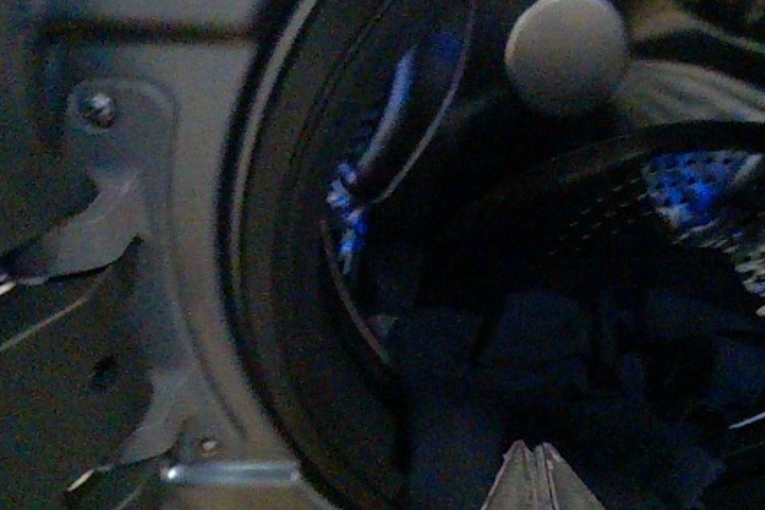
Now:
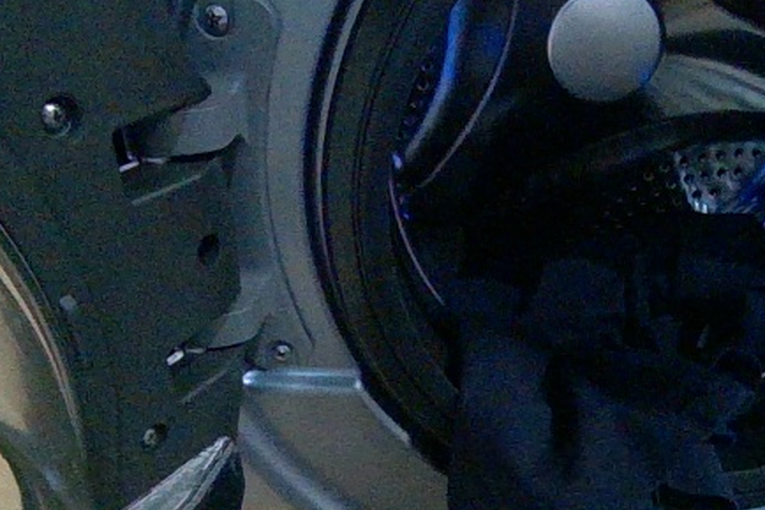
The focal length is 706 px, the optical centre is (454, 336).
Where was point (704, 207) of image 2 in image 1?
[674, 217]
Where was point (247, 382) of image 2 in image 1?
[171, 479]
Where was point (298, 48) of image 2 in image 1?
[200, 138]
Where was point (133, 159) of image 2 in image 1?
[3, 280]
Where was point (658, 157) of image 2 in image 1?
[626, 169]
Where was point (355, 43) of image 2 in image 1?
[266, 132]
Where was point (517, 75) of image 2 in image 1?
[479, 78]
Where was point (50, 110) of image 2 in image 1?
out of view
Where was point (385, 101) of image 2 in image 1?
[306, 191]
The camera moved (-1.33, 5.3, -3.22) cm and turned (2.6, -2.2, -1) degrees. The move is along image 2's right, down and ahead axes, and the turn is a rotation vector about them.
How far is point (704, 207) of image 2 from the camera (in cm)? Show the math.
Same point in image 1: (674, 217)
Lens distortion: small
With the camera's turn undone = (674, 217) rotated by (-2.6, 2.2, 1) degrees = (704, 253)
Parallax in y = 253 − 207 = 46 px
Pixels from centre = 253 − 336 = -83 px
Depth = (focal length × move down − pixels from centre × move ahead) / parallax = (706 × 5.3 − (-83) × (-3.22)) / 46 = (3741.8 − 267.26) / 46 = 3474.54 / 46 = 75.5 cm
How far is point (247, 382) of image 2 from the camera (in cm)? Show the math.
Same point in image 1: (171, 479)
Lens distortion: small
With the camera's turn undone = (171, 479) rotated by (-2.6, 2.2, 1) degrees = (197, 506)
Parallax in y = 506 − 382 = 124 px
Pixels from centre = 506 − 336 = 170 px
Depth = (focal length × move down − pixels from centre × move ahead) / parallax = (706 × 5.3 − 170 × (-3.22)) / 124 = (3741.8 − (-547.4)) / 124 = 4289.2 / 124 = 34.6 cm
